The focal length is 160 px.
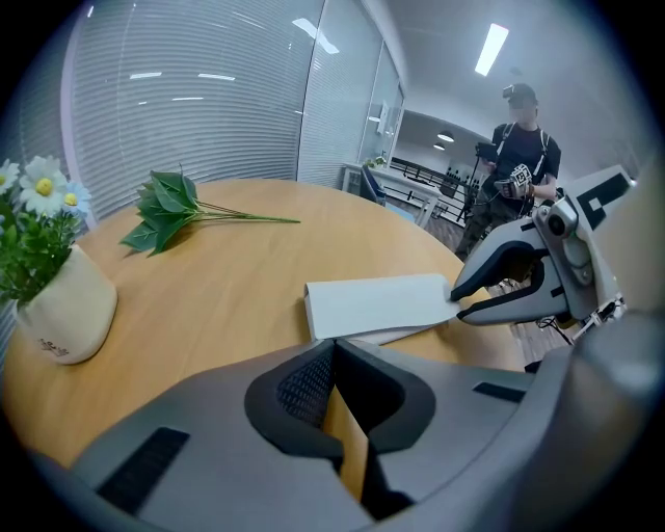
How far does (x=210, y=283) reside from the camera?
0.15 m

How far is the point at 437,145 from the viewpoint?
12.549 ft

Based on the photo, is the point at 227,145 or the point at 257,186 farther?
the point at 227,145

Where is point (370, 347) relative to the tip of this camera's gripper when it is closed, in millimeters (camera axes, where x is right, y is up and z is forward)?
(16, 0, -16)

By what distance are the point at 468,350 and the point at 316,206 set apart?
0.39m

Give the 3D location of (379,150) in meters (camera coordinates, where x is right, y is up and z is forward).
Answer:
(0.793, 1.991, 2.287)

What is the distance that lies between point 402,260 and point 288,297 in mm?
191

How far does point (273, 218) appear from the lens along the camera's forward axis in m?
0.27

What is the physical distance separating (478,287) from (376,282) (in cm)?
10.9

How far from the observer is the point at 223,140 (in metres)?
0.50

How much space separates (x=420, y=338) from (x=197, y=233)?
351mm

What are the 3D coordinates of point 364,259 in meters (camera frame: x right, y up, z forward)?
(0.045, 0.010, 0.230)

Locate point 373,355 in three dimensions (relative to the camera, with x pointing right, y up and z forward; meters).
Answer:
(0.023, -0.052, 0.082)

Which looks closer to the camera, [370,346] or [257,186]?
[370,346]

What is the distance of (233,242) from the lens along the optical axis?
8.29 inches

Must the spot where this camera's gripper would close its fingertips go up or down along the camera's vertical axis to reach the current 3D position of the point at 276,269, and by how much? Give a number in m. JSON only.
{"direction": "up", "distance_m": 0.049}

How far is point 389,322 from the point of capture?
5.01 inches

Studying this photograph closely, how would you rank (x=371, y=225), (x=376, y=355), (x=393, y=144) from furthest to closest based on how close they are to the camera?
1. (x=393, y=144)
2. (x=371, y=225)
3. (x=376, y=355)

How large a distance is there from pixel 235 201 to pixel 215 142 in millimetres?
478

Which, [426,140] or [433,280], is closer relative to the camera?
[433,280]

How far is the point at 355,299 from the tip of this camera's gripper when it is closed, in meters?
0.04

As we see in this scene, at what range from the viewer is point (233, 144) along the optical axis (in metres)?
0.55

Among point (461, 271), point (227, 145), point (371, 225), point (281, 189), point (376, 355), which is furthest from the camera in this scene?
point (227, 145)

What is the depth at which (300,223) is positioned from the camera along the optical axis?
285mm

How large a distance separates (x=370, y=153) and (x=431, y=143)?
13.122ft

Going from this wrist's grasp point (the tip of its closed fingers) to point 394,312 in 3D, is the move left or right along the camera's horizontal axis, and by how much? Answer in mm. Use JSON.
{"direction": "right", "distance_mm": 47}

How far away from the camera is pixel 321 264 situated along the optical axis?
0.671ft
